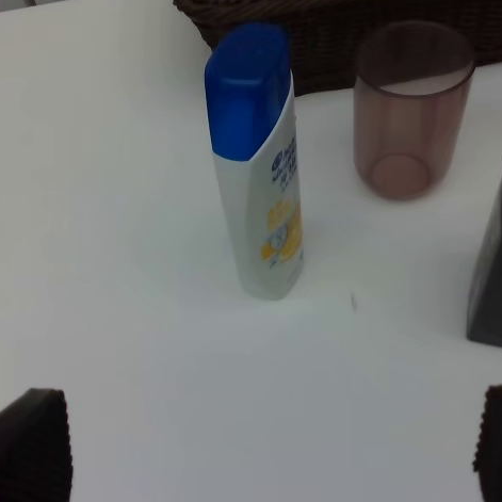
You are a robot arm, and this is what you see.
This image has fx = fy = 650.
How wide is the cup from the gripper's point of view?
6.6 cm.
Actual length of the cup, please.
11.7 cm.
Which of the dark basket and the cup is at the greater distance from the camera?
The dark basket.
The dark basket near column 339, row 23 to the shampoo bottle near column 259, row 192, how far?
19.1 cm.
